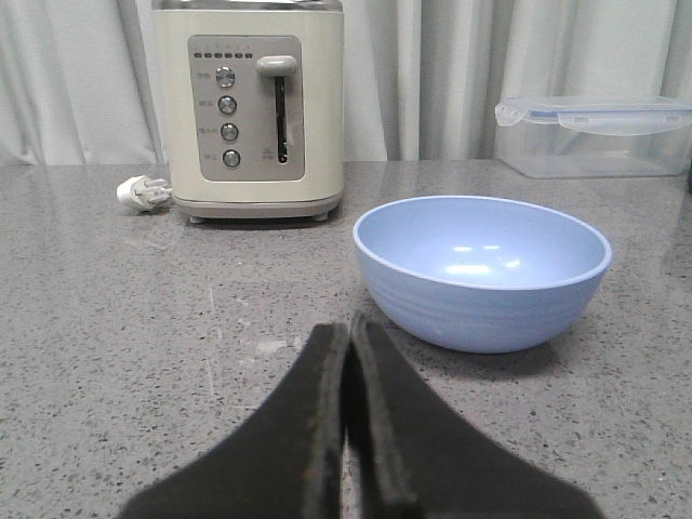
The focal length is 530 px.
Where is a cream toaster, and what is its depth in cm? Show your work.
Location: (251, 108)
Edges: (164, 111), (342, 111)
Span in the image = 342 - 164 = 178 px
True span ~ 14.0 cm
Depth = focal length * true span / span in the image = 530 * 14.0 / 178 = 41.7 cm
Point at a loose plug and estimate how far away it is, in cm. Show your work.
Location: (144, 191)
Edges: (144, 175), (144, 211)
Span in the image = 211 - 175 = 36 px
True span ~ 3.3 cm
Depth = focal length * true span / span in the image = 530 * 3.3 / 36 = 48.6 cm
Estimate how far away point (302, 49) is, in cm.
39.6
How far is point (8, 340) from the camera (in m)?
0.294
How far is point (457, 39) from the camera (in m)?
0.665
